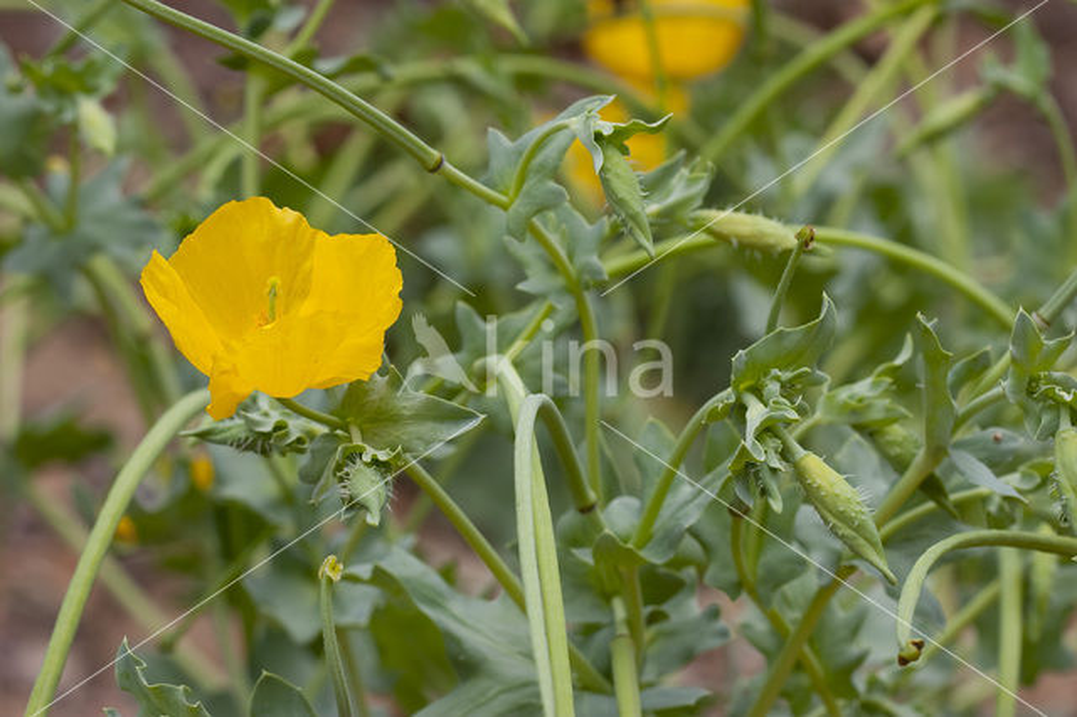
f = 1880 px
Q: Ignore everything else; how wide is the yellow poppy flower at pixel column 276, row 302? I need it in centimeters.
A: 6.5 centimeters
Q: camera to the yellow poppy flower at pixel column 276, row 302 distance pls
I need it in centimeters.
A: 50.3 centimeters
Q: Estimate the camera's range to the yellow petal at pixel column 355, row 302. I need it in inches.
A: 19.0 inches
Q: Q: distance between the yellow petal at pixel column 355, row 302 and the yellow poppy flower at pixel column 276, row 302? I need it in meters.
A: 0.030 meters
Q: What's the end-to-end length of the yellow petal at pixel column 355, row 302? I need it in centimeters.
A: 3.8 centimeters
